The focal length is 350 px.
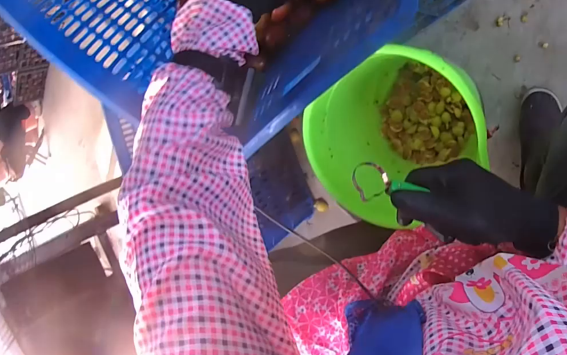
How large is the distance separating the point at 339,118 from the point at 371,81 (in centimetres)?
12.3

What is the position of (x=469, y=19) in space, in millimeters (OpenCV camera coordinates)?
(336, -303, 544)

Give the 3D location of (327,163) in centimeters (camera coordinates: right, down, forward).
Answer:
(7.3, -2.3, 57.7)

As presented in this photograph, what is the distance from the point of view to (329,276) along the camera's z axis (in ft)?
1.723

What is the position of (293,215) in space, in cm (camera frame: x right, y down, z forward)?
(2.2, 9.3, 86.3)

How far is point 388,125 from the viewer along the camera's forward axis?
2.266ft

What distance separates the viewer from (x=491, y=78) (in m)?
0.553

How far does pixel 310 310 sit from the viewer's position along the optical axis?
0.490 metres

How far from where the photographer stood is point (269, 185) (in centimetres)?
83.9

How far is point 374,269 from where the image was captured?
47.1 centimetres

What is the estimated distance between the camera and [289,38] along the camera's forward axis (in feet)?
1.713

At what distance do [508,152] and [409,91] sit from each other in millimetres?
236

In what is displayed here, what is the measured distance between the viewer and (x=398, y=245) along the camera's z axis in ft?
1.574

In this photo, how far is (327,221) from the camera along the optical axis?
0.912 m
